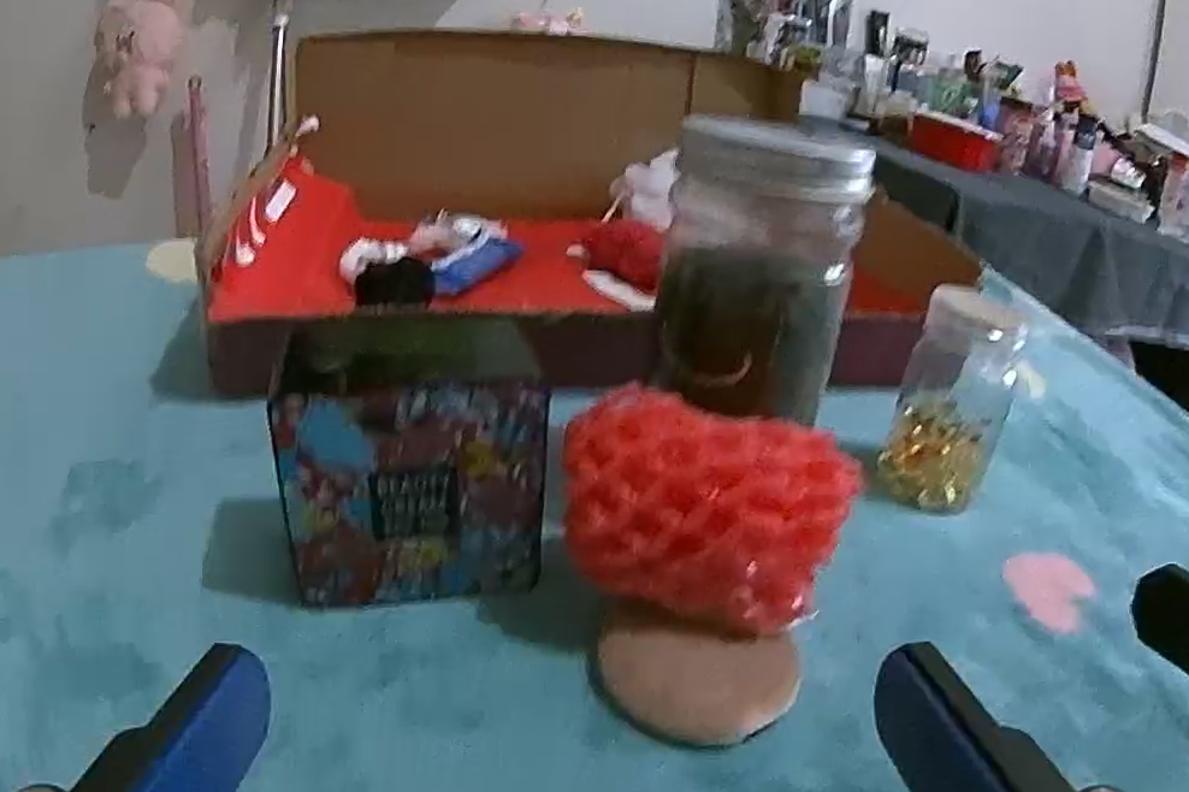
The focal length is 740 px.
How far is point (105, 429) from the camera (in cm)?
25.7
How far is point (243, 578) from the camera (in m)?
0.199
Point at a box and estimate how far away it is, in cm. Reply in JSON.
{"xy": [410, 425], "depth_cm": 17.3}
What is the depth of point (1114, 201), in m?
1.049
